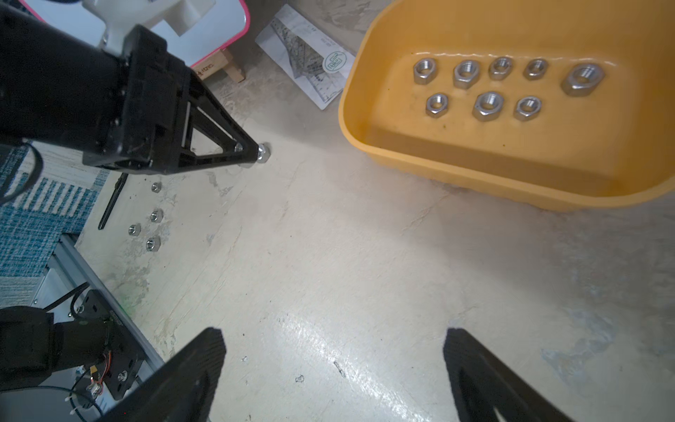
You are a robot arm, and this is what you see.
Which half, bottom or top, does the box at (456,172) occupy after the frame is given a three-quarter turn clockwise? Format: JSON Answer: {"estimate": "top"}
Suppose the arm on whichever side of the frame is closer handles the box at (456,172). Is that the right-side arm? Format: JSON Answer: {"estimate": "yes"}
